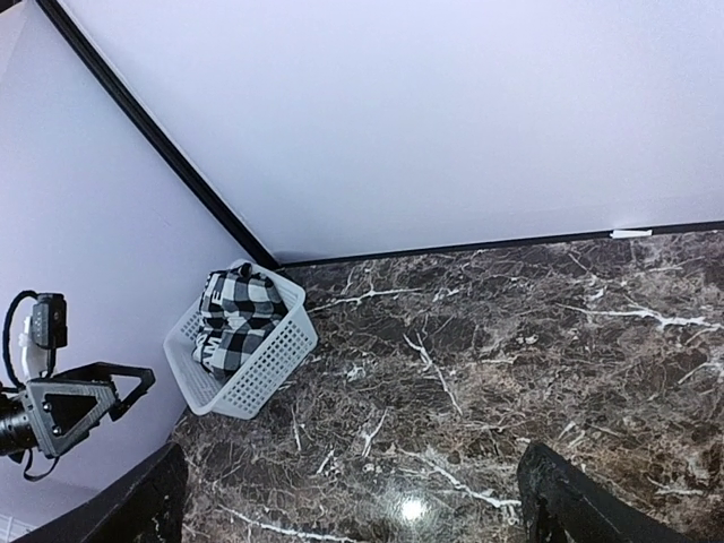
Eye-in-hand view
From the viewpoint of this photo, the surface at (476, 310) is 53 centimeters away.
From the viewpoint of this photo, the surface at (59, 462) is 56 centimeters away.
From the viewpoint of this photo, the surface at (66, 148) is 63 centimeters away.
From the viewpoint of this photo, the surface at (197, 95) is 65 centimeters away.
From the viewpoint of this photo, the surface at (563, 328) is 42 centimeters away.
